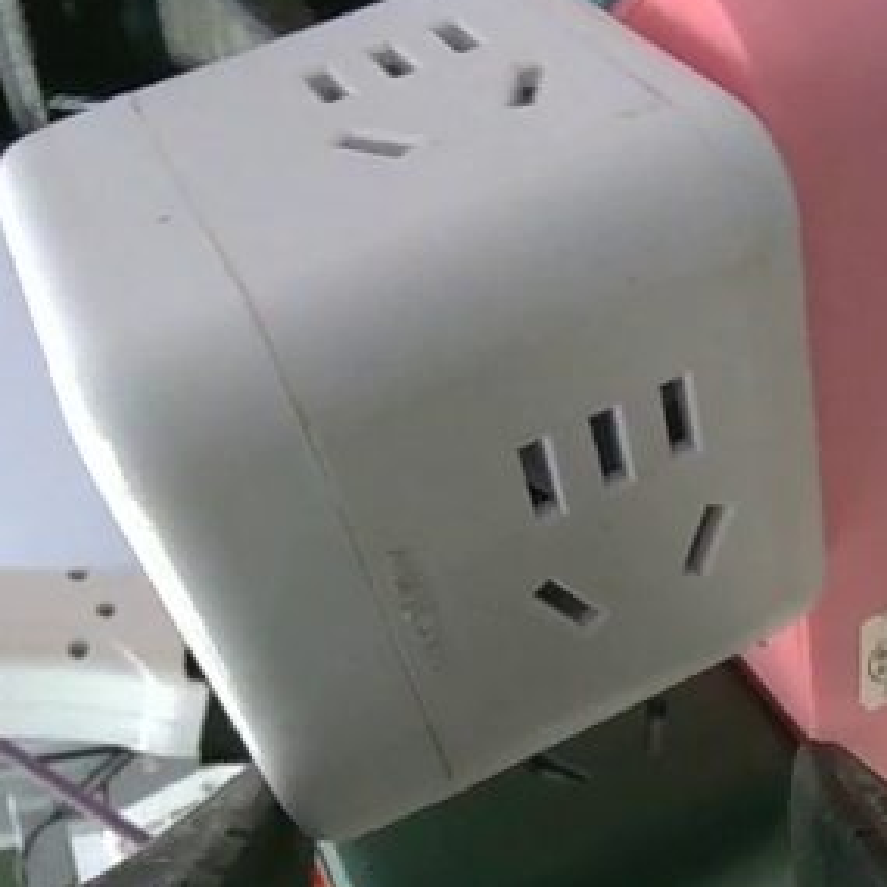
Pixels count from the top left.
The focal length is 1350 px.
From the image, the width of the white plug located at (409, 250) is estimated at 0.056 m.
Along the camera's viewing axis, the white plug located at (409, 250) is 0.096 m out.
